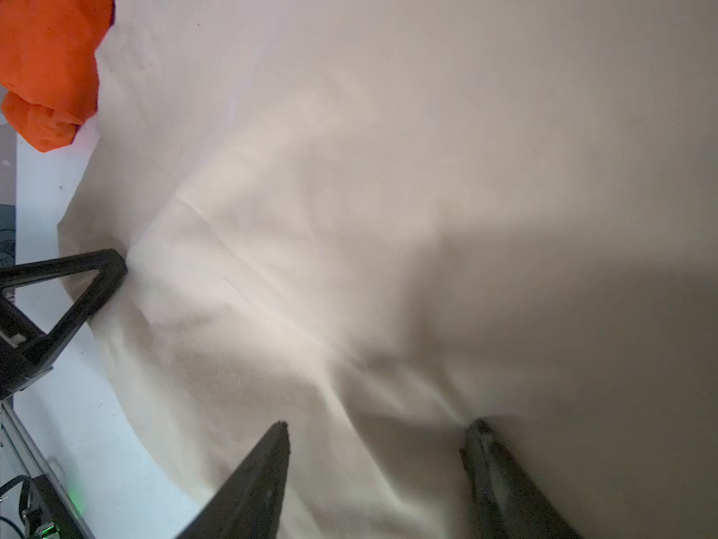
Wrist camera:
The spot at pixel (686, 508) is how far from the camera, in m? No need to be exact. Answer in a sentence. The depth of the spot at pixel (686, 508) is 0.07 metres.
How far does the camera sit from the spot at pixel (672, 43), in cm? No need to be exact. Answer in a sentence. The estimated depth of the spot at pixel (672, 43) from the camera is 7 centimetres.
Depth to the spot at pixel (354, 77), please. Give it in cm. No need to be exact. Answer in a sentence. The z-distance from the camera to the spot at pixel (354, 77) is 11 centimetres.
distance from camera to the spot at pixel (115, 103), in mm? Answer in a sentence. Relative to the camera, the spot at pixel (115, 103) sits at a depth of 243 millimetres.
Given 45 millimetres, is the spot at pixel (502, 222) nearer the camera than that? no
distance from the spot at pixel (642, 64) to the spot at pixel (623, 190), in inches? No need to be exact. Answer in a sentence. The spot at pixel (623, 190) lies at a distance from the spot at pixel (642, 64) of about 1 inch.
